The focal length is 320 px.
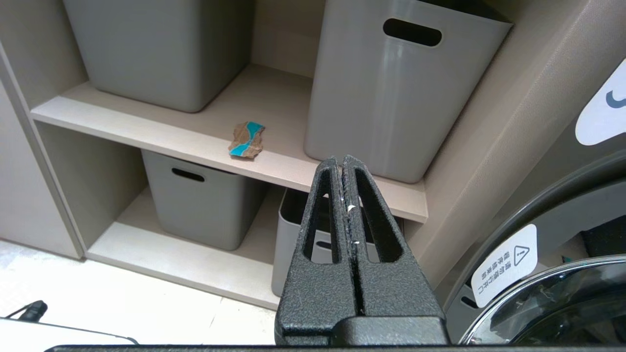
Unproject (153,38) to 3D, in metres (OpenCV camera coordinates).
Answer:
(-0.278, -0.242, 0.547)

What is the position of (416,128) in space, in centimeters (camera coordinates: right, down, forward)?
(16.4, -8.0, 50.9)

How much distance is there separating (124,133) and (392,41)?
0.482 meters

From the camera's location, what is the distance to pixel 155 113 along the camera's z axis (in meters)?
0.631

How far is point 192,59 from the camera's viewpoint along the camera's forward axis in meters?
0.570

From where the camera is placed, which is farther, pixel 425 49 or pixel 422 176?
pixel 422 176

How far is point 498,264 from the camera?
0.309 meters

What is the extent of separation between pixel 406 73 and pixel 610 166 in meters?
0.279

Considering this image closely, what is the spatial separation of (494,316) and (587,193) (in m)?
0.137

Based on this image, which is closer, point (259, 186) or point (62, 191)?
point (62, 191)

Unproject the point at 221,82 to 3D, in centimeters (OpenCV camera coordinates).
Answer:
(-20.9, -21.5, 71.4)

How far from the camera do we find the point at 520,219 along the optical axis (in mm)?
309

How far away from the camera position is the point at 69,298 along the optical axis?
766 mm

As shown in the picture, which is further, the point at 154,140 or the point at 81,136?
the point at 81,136

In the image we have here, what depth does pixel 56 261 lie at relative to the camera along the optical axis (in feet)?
2.706

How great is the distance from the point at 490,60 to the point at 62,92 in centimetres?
74.6

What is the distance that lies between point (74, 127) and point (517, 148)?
70.3cm

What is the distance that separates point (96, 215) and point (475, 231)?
2.814 ft

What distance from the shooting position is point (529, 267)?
26.8 cm

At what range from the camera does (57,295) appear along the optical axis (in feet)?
2.514

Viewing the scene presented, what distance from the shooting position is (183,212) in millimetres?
834

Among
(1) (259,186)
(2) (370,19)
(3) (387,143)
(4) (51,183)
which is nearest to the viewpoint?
(2) (370,19)

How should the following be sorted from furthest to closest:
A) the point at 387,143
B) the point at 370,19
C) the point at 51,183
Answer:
the point at 51,183, the point at 387,143, the point at 370,19
